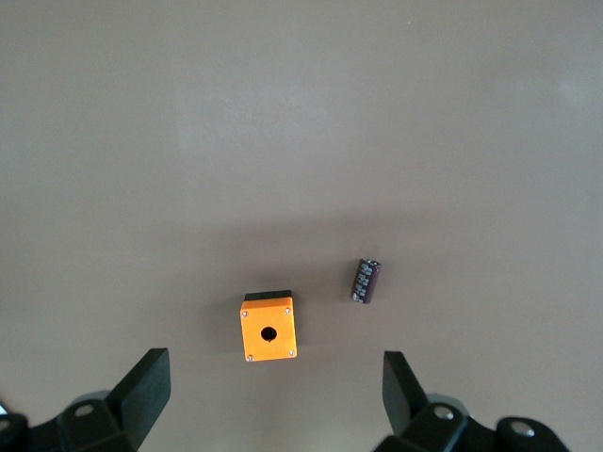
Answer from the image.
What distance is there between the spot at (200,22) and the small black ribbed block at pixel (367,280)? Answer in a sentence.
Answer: A straight line from the spot at (200,22) to the small black ribbed block at pixel (367,280) would be 0.420 meters long.
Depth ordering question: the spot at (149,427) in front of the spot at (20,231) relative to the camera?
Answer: yes
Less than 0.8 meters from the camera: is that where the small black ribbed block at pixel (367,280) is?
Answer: yes
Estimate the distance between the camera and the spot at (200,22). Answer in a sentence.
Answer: Looking through the camera, the spot at (200,22) is about 0.478 meters away.
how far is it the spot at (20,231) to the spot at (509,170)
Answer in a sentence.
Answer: A string stretched from the spot at (20,231) to the spot at (509,170) would measure 0.716 meters.
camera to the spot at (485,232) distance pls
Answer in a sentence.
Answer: The camera sees the spot at (485,232) at a depth of 0.551 meters.
